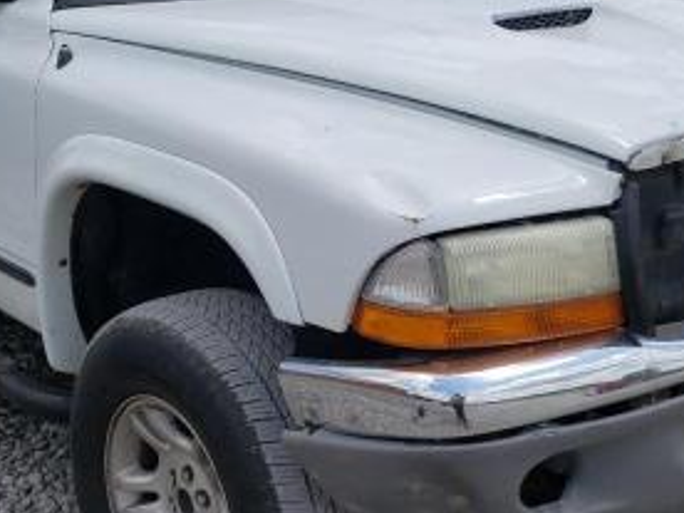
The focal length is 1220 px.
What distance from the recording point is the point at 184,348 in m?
2.31

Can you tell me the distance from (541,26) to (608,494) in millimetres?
1045

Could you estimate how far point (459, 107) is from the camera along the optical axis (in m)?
2.16

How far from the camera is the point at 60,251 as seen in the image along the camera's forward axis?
9.48ft

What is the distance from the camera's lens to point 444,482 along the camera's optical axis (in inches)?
78.0

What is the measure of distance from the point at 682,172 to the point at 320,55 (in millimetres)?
723

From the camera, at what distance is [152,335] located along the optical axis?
2.39 m

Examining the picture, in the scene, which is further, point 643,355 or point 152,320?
point 152,320

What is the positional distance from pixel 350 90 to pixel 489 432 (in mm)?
726

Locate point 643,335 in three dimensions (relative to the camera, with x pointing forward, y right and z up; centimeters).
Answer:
(206, 51, -13)

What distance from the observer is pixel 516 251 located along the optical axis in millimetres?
1994

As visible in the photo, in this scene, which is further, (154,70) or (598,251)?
(154,70)

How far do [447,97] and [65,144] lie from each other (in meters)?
0.97

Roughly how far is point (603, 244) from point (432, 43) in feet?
2.00

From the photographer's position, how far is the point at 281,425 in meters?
2.20

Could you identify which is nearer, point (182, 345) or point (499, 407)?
point (499, 407)

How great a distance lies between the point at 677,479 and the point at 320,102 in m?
0.93

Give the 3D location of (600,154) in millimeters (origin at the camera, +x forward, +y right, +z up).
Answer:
(2031, 431, 169)

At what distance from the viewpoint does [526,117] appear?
6.89 feet

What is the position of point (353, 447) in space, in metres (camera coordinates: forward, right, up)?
(2.01, 0.02, -0.31)

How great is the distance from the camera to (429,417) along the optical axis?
6.37 feet
